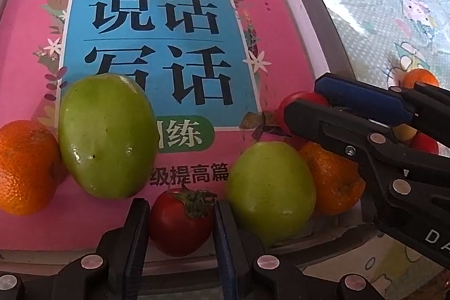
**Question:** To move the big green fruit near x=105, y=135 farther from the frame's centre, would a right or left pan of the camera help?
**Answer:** right

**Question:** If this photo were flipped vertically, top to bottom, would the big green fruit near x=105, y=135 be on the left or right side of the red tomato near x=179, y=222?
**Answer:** left

